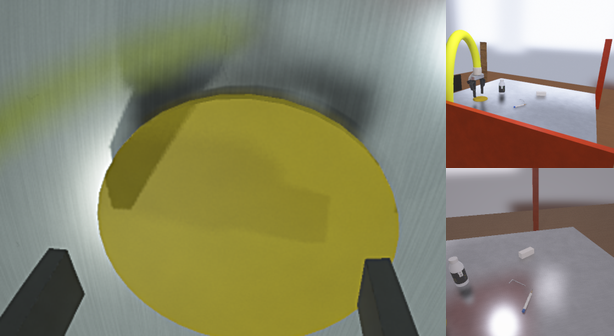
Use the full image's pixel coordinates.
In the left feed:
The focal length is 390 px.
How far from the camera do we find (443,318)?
0.139m

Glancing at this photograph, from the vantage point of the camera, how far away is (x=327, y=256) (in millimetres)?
124

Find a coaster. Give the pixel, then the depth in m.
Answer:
(245, 216), 0.121 m

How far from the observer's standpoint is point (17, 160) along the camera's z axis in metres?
0.129

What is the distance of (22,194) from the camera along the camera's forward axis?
13.6cm

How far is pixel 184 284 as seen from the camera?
139 mm

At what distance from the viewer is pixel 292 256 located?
12.6cm

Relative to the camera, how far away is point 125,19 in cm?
10.0

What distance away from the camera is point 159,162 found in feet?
0.379

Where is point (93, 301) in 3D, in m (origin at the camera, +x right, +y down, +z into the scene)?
(-0.058, 0.056, 0.158)
